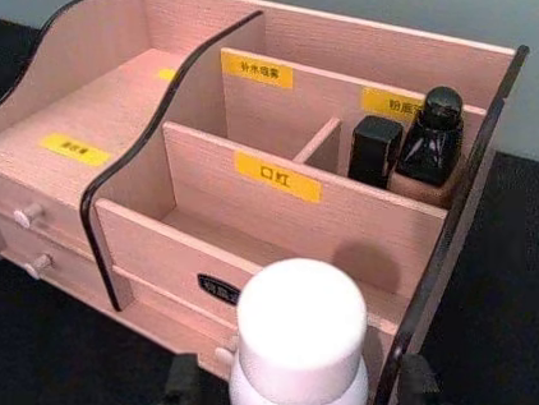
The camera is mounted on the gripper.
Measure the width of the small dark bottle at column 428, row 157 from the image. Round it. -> It measures about 2 centimeters.
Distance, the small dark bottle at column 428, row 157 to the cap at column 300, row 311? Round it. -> 12 centimeters or so.
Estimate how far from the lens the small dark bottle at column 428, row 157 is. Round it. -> Depth: 23 centimeters.
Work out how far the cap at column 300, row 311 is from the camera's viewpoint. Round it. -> Close to 13 centimeters.
